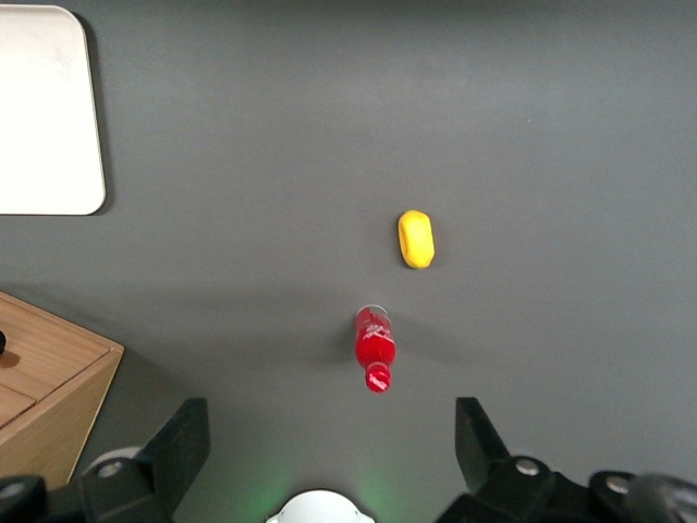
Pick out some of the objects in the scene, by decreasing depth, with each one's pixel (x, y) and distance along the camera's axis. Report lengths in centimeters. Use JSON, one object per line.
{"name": "white tray", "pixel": [50, 163], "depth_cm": 58.5}
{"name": "yellow object", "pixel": [415, 234], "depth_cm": 57.0}
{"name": "wooden box", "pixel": [56, 374], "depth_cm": 53.3}
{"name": "red bottle", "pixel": [375, 345], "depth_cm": 51.4}

